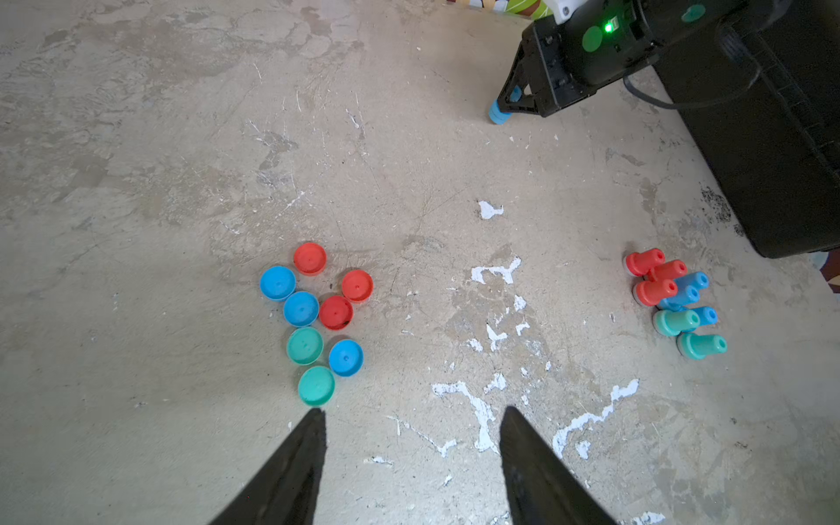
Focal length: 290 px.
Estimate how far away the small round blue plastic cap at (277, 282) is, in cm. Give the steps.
Actual size ≈ 2.6 cm
Endpoints: (266, 271), (290, 295)
Size in pixels = √((290 − 266)² + (295 − 271)²) = 34 px
Distance = focal length × actual size ÷ size in pixels = 290 × 2.6 ÷ 34 = 22.2 cm
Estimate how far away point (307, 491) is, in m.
0.081
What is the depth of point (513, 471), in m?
0.084
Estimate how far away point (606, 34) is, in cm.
20.9
